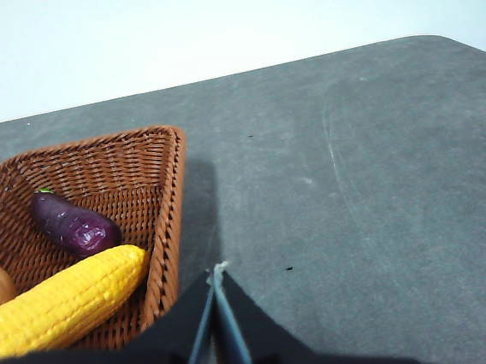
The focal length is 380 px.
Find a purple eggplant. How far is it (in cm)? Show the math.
Pixel: (81, 231)
Opposite edges: (63, 247), (82, 207)
Span in the image = sqrt((82 - 63)^2 + (247 - 207)^2) = 44 px
Real span: about 3.4 cm
Distance = focal length * real span / span in the image = 380 * 3.4 / 44 = 29.4 cm
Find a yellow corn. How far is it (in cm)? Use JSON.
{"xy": [62, 308], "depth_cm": 21.9}
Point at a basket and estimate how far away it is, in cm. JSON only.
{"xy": [125, 175], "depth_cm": 40.4}
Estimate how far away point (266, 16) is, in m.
0.668
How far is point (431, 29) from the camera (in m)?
0.698
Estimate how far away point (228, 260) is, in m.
0.310
